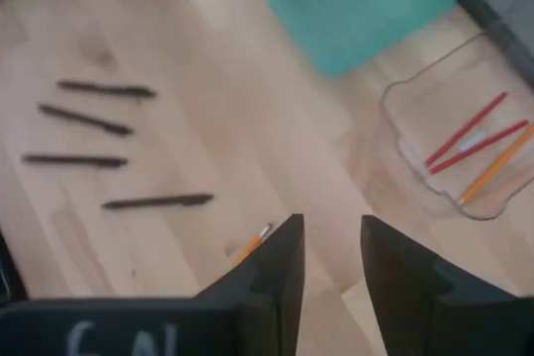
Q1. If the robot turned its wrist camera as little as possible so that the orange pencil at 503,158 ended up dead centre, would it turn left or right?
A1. right

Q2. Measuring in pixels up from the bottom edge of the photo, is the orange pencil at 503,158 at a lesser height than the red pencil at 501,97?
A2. yes

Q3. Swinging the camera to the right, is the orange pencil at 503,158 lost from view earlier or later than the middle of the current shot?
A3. later

